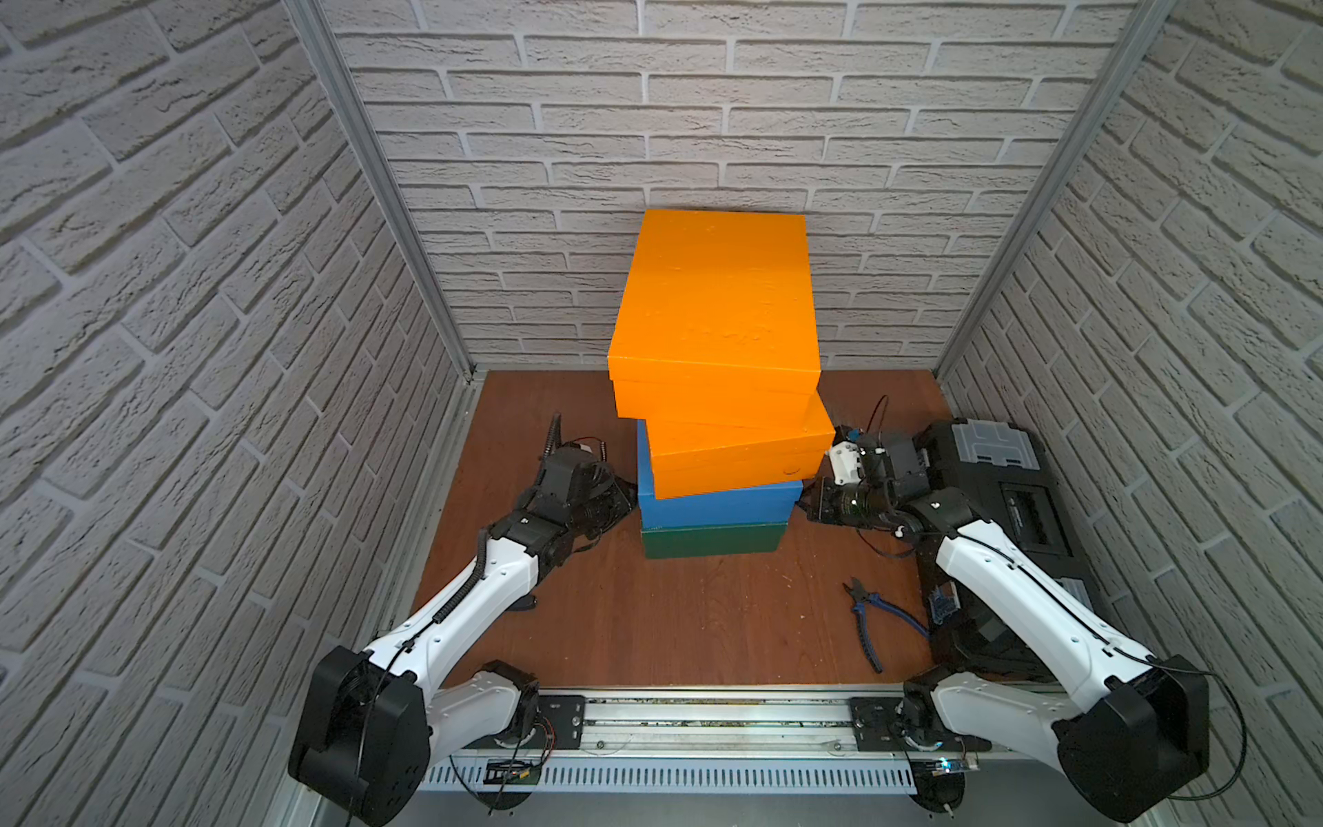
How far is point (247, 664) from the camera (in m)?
0.640
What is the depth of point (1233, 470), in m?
0.605
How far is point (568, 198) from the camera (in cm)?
94.1
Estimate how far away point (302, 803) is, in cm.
70.1
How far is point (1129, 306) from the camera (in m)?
0.750
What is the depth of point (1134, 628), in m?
0.741
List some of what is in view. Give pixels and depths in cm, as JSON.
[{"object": "blue handled pliers", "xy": [861, 597], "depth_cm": 87.2}]
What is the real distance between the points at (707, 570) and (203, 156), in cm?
89.4
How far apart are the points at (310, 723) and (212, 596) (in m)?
0.306
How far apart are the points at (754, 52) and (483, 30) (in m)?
0.402
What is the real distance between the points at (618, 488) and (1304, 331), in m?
0.809
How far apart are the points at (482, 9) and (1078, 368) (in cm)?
109.0
